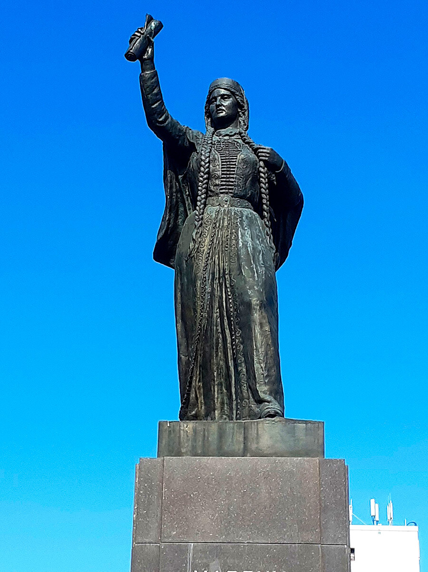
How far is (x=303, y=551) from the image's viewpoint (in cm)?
830

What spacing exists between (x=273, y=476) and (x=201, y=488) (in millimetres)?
723

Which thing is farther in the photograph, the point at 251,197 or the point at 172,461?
the point at 251,197

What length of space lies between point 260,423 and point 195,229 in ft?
8.18

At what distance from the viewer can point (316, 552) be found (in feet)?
27.2

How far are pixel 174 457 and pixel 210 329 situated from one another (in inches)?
62.3

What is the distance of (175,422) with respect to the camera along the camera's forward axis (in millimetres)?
9203

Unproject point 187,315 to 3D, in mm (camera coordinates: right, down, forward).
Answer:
(-304, 334, 9984)

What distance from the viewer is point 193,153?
10.6m

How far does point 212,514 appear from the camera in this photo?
849 centimetres

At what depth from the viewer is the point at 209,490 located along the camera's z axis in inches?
338

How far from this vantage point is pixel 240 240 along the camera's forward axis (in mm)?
9914

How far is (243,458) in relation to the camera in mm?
8719

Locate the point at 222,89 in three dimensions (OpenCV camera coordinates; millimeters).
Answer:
(108, -2421, 10680)

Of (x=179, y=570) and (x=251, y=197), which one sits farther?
(x=251, y=197)

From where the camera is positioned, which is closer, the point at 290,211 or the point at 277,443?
the point at 277,443

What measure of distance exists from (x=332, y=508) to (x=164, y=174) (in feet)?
15.4

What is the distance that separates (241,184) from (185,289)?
1427 millimetres

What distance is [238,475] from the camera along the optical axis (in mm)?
8617

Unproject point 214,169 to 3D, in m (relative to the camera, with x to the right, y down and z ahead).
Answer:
(0.00, -1.39, 10.34)

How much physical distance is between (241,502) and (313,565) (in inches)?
35.4
